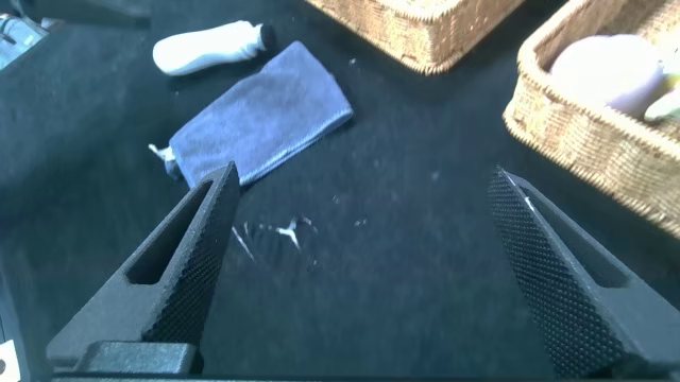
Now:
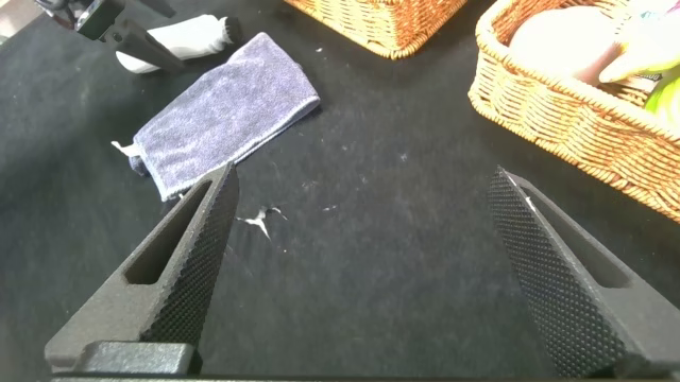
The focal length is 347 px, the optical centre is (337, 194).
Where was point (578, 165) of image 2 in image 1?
[613, 195]
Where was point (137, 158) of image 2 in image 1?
[173, 162]
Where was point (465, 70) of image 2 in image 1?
[501, 91]
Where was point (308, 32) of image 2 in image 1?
[342, 42]
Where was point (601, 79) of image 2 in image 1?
[647, 116]
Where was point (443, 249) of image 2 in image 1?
[472, 271]
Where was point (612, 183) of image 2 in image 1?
[649, 215]
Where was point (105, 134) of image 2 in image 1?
[141, 136]
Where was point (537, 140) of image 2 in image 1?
[571, 167]
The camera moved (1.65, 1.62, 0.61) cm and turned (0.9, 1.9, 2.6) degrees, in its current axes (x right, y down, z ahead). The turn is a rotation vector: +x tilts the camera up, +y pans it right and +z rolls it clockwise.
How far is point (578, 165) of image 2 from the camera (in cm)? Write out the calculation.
Match in image 1: (613, 195)
Lens distortion: small
Corrected for the turn = (613, 195) rotated by (-0.9, -1.9, -2.6) degrees = (595, 188)
Shift in y = 188 − 165 = 23 px
Pixels from centre = 188 − 194 = -6 px
Depth = (focal length × move down − pixels from centre × move ahead) / shift = (347 × 1.62 − (-6) × 0.61) / 23 = (562.14 − (-3.66)) / 23 = 565.8 / 23 = 24.6 cm
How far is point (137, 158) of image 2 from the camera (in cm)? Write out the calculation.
Match in image 1: (173, 162)
Lens distortion: small
Corrected for the turn = (173, 162) rotated by (-0.9, -1.9, -2.6) degrees = (158, 175)
Shift in x = 158 − 137 = 21 px
Pixels from centre = 158 − 337 = -179 px
Depth = (focal length × move right − pixels from centre × move ahead) / shift = (347 × 1.65 − (-179) × 0.61) / 21 = (572.55 − (-109.19)) / 21 = 681.74 / 21 = 32.5 cm
